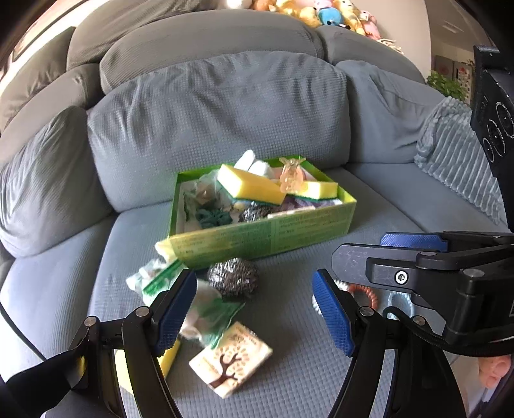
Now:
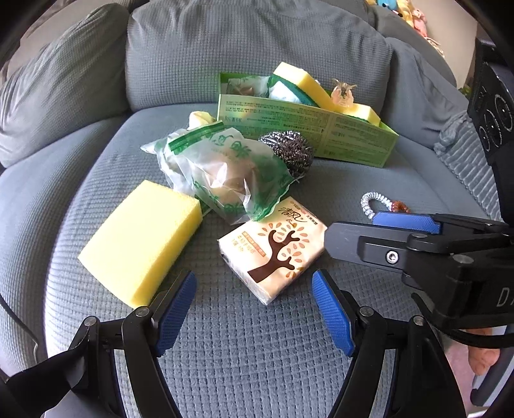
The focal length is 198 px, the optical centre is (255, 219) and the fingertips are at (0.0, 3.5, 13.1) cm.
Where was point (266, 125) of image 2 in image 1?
[215, 249]
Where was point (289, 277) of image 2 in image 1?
[234, 385]
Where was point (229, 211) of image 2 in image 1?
[193, 341]
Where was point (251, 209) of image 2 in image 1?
[206, 340]
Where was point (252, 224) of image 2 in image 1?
[208, 350]
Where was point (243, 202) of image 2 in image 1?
[198, 338]
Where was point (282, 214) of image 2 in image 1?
[229, 339]
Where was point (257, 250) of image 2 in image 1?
[212, 369]
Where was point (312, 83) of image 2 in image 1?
[253, 186]
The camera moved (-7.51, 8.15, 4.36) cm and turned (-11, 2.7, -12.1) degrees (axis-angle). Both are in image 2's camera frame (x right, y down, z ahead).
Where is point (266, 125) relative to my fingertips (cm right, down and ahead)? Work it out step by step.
Match in image 1: (215, 249)
Lens distortion: too large to triangulate
Depth by eye ≈ 20.0 cm
Right of the camera ≈ 1.3 cm
Down from the camera ≈ -10.3 cm
Offset = (right, down, depth) - fingertips = (1.3, -10.3, 20.0) - (0.0, 3.5, 13.1) = (1.3, -13.8, 6.9) cm
Would the fingertips close on that exact spot? no
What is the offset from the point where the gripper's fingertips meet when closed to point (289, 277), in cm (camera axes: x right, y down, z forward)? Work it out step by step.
Match in image 1: (234, 385)
Lens distortion: too large to triangulate
Depth by eye ≈ 11.5 cm
Right of the camera ≈ 2.1 cm
Down from the camera ≈ 3.5 cm
Offset = (right, down, depth) - fingertips = (2.1, 3.5, 11.5) - (0.0, 3.5, 13.1) = (2.1, 0.0, -1.6) cm
Would the fingertips close on that exact spot? maybe
